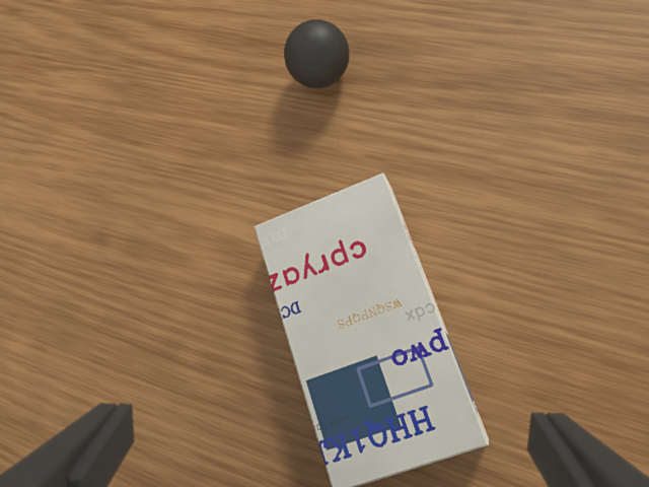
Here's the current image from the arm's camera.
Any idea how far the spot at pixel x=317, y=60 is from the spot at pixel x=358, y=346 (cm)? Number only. 15
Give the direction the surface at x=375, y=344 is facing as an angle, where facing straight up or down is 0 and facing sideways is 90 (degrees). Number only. 0
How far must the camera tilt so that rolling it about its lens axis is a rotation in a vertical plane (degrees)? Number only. 70
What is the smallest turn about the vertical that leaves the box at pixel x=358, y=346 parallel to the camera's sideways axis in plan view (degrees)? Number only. 72
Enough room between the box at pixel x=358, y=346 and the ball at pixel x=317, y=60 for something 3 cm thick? yes
